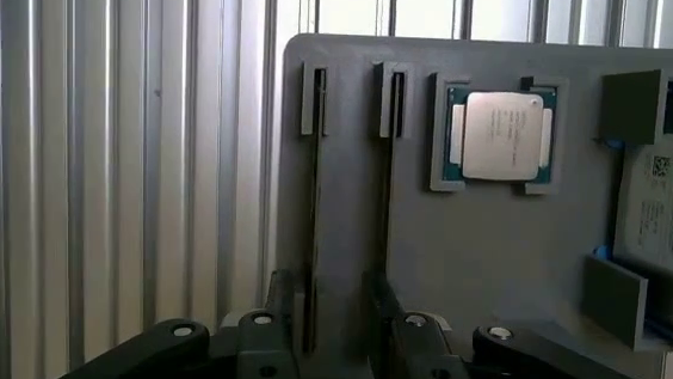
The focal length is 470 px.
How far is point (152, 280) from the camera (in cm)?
25.0
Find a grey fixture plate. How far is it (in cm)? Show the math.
Pixel: (482, 252)
Edge pixels: (279, 205), (612, 217)
Apparent span = √((612 - 279)² + (217 - 205)²) = 333 px
Actual span ≈ 17.3 cm
Distance from the camera = focal length · actual span / apparent span = 470 · 17.3 / 333 = 24.4 cm
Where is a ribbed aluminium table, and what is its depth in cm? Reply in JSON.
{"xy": [90, 157], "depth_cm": 24.6}
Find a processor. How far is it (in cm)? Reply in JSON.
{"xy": [498, 134], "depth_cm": 22.5}
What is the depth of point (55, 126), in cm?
24.5
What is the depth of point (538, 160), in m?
0.227
